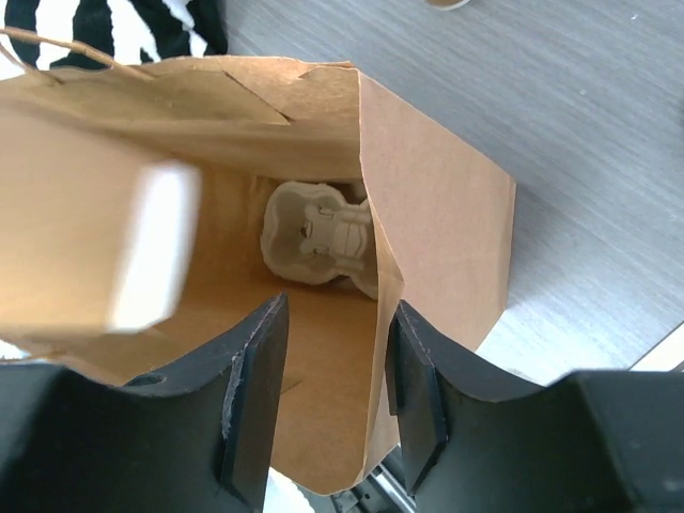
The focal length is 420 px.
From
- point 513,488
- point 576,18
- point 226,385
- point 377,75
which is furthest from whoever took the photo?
point 377,75

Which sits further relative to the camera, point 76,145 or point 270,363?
point 76,145

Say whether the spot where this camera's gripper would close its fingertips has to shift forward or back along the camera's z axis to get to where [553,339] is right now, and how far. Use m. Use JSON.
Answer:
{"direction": "forward", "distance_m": 0.225}

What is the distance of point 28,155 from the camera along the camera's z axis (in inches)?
10.18

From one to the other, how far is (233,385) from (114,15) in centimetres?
52.6

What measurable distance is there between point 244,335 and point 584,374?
8.2 centimetres

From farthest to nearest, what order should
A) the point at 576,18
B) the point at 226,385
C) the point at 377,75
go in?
the point at 377,75
the point at 576,18
the point at 226,385

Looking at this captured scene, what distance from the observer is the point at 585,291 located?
1.185 ft

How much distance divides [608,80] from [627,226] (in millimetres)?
122

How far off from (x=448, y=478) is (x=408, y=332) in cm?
4.3

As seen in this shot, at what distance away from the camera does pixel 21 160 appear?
0.257 meters

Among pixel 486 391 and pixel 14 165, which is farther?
pixel 14 165

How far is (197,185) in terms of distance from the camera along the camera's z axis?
1.288 ft

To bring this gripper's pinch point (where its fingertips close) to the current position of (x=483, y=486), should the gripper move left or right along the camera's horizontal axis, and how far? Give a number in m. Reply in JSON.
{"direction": "right", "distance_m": 0.022}

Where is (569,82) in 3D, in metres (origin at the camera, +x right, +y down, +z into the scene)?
(0.195, -0.150, 0.359)

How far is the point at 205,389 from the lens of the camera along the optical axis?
0.065m

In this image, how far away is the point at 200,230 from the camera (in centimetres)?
40.6

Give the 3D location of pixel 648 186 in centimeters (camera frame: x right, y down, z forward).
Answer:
(24.8, -5.7, 33.7)

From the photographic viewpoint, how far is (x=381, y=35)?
1.433 feet

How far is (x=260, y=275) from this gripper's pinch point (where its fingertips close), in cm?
33.3

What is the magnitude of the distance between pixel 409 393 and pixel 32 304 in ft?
0.887

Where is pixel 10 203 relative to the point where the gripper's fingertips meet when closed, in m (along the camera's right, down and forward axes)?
(-0.204, -0.050, 0.107)

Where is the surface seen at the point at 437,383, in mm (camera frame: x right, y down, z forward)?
(17, 24, 78)

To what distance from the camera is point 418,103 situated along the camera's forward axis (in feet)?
1.383

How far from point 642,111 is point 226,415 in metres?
0.399

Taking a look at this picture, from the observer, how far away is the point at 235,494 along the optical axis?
0.271 feet
